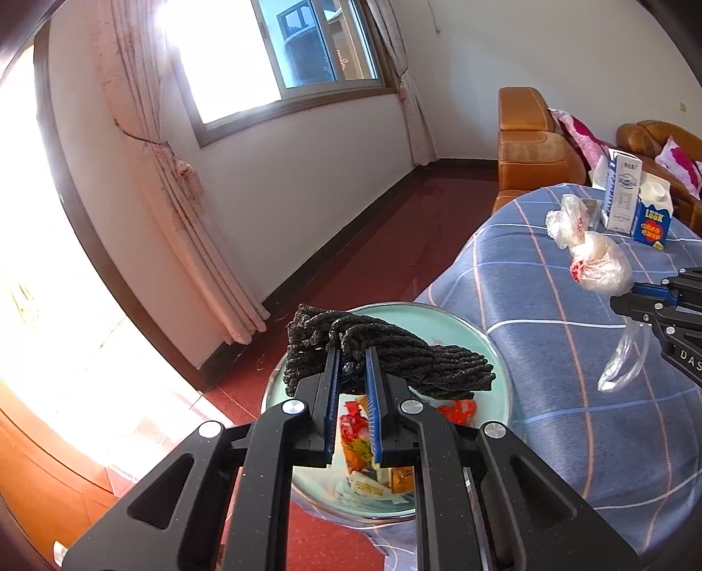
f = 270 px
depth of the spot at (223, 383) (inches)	41
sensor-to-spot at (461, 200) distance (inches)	74
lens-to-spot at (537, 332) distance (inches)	8
